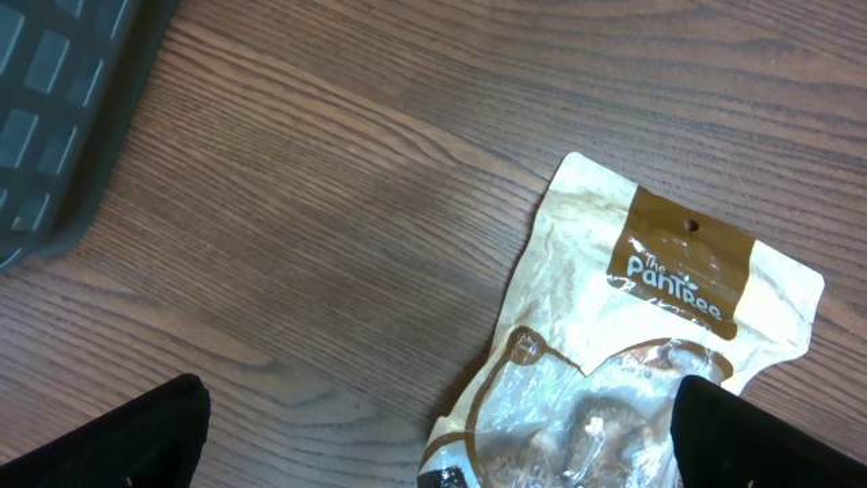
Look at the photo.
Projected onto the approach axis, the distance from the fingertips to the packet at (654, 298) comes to 11.5 centimeters.
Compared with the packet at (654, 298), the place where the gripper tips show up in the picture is lower.
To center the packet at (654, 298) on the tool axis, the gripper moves 11.1 centimeters to the right and 4.9 centimeters down.
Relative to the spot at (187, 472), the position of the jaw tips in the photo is higher.
